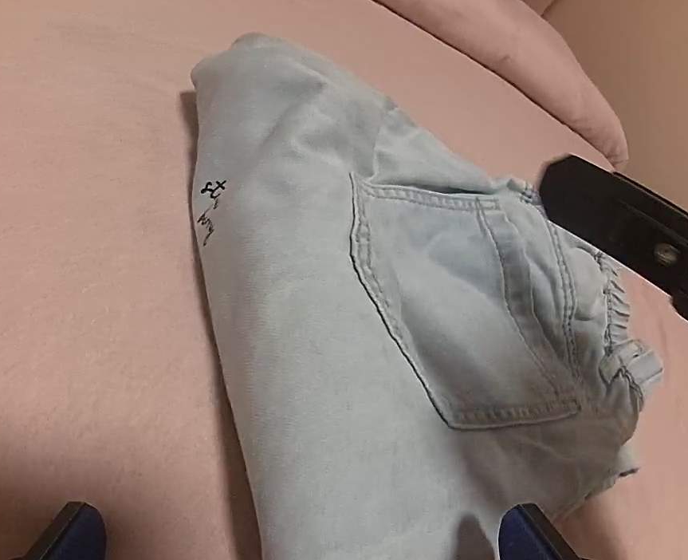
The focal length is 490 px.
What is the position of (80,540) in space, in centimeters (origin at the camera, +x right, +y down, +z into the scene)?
(-5.6, 5.4, 8.3)

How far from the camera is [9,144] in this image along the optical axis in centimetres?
15.4

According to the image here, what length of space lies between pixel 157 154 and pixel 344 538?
6.42 inches

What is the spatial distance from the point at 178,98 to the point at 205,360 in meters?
0.140

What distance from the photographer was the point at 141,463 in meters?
0.123

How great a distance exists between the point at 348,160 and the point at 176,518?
0.481 feet

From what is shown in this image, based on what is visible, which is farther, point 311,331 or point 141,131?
point 141,131

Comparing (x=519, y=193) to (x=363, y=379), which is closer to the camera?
(x=363, y=379)

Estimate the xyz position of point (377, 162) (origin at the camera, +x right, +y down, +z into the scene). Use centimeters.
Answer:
(1.5, -5.2, 21.2)

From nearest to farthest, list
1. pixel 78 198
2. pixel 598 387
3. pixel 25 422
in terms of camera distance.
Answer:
1. pixel 25 422
2. pixel 78 198
3. pixel 598 387

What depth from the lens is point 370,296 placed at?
15.8cm

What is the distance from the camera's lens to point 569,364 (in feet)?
0.698

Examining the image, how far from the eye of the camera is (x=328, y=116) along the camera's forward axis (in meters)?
0.201

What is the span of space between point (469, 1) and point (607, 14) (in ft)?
3.114

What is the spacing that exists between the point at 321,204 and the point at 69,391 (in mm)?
102

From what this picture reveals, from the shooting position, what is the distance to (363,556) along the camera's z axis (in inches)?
4.36

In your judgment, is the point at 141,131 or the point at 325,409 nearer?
the point at 325,409

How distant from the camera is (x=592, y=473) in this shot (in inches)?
7.31

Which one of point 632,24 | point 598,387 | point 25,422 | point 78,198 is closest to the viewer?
point 25,422

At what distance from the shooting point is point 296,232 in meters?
0.156

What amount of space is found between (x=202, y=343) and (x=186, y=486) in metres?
0.048

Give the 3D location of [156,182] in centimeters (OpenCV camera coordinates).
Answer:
(-7.3, -4.1, 18.3)

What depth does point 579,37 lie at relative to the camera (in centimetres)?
121.3
